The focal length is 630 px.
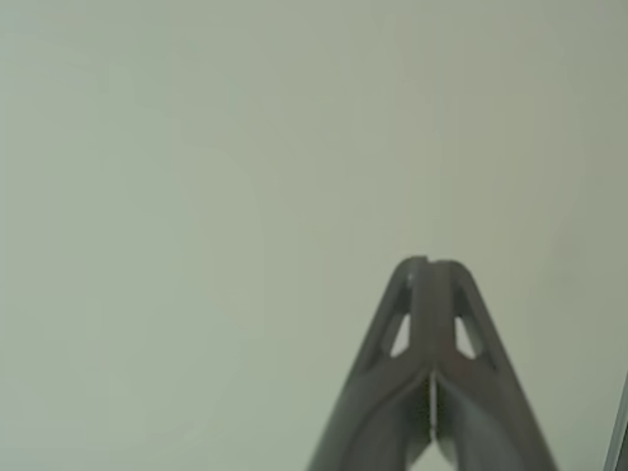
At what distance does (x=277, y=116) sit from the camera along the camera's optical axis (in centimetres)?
62.2

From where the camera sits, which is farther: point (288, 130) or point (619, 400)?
point (619, 400)

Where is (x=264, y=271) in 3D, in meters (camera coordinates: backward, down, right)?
(-0.715, 0.040, -0.053)

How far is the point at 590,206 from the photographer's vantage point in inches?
26.34

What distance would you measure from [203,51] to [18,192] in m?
0.243

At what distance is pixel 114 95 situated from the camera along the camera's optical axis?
2.038 ft

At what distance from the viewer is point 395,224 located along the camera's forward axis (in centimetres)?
67.9

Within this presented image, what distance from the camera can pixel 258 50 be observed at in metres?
0.589

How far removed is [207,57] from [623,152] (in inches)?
17.46

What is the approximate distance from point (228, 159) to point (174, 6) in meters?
0.153

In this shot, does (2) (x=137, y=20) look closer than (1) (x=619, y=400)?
Yes

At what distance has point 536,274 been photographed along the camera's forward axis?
71.0 centimetres

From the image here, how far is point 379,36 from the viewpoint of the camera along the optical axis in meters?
0.586

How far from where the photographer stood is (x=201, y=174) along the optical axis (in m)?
0.661

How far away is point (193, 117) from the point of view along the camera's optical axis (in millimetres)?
629

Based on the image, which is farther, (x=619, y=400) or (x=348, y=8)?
(x=619, y=400)

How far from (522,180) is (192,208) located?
13.93 inches

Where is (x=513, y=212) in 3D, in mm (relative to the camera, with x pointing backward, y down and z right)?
(-673, -25, 222)

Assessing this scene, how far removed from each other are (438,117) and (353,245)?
0.171 meters

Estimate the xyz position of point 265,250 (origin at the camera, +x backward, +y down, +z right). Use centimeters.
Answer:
(-70.3, 1.7, -5.0)

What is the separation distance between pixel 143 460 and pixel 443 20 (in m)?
0.656
